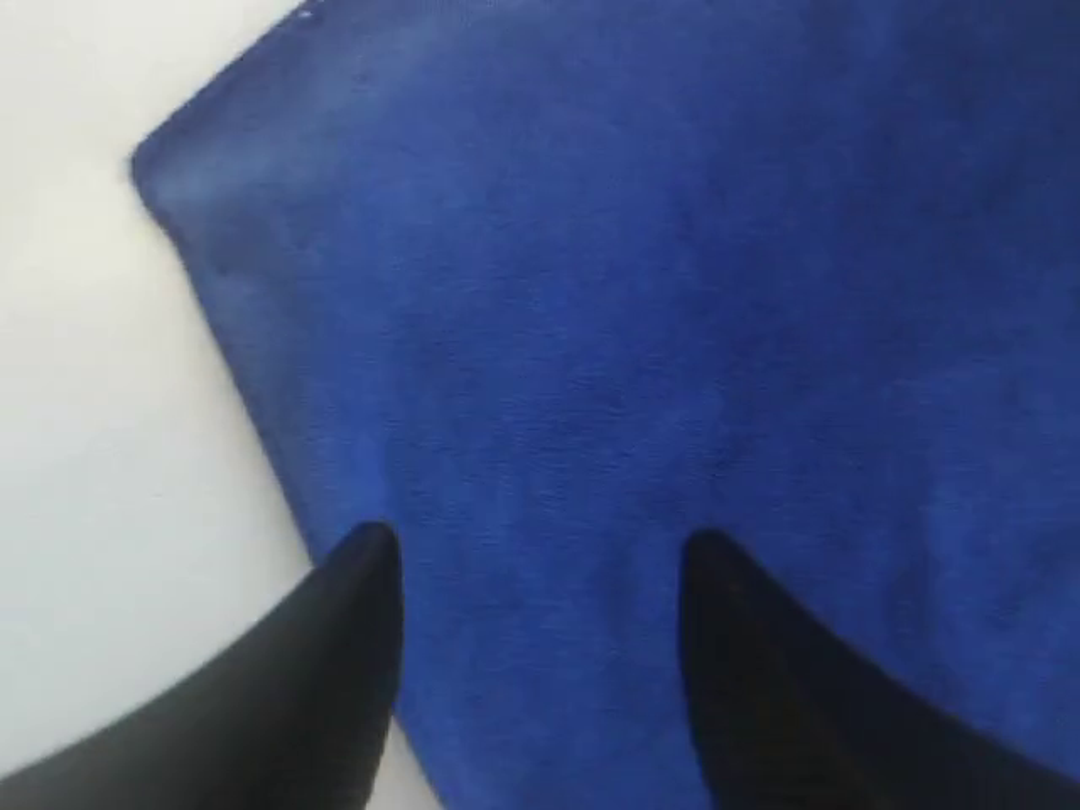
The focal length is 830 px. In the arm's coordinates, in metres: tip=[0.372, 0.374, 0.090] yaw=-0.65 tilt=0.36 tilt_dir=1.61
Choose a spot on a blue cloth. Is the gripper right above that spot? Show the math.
Blue cloth: pixel (571, 282)
Where the gripper would land: (609, 498)
Gap right in the image ≈ -0.010 m
Gap up in the image ≈ 0.048 m
Image right, in the arm's axes = (cos(yaw), sin(yaw)) = (cos(-0.65), sin(-0.65)) = (0.796, -0.605)
Image up, in the arm's axes = (-sin(yaw), cos(yaw)) = (0.605, 0.796)
Move = gap right × image right + gap up × image up = -0.010 × (0.796, -0.605) + 0.048 × (0.605, 0.796) = (0.021, 0.044) m
New position = tip + move = (0.372, 0.374) + (0.021, 0.044) = (0.393, 0.418) m
Distance to move = √(0.021² + 0.044²) = 0.049 m
Lined up (within 0.02 m)? 0.049 ≥ 0.02, so no
